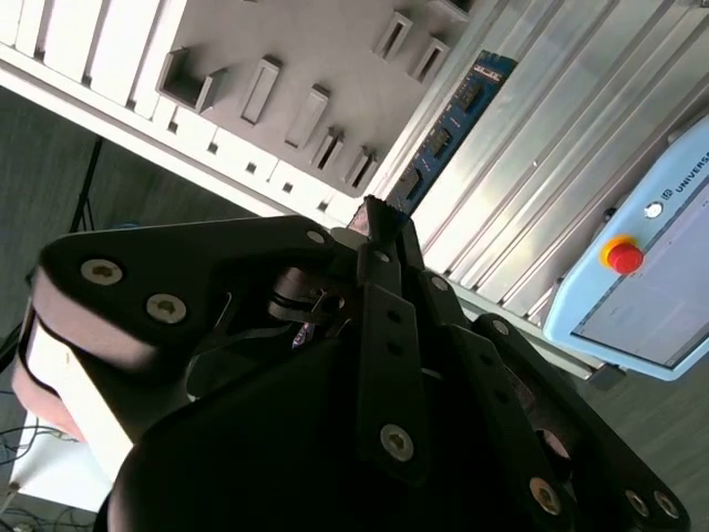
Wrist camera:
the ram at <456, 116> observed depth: 15 cm
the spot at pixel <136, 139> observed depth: 41 cm
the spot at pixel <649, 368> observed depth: 52 cm
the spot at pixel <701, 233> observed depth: 43 cm
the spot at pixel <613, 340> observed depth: 50 cm
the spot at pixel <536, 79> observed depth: 39 cm
